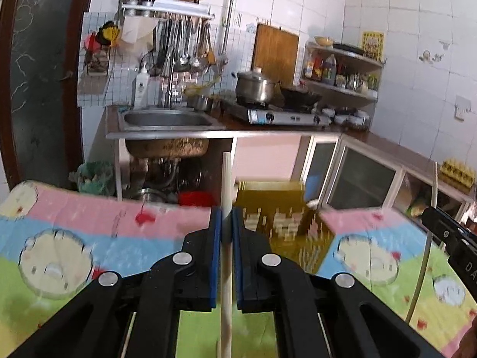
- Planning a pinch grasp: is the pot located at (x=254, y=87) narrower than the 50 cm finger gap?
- yes
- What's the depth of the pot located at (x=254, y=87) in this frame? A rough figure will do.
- It's roughly 136 cm from the lens.
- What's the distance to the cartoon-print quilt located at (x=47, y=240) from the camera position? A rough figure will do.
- Maybe 31 cm.
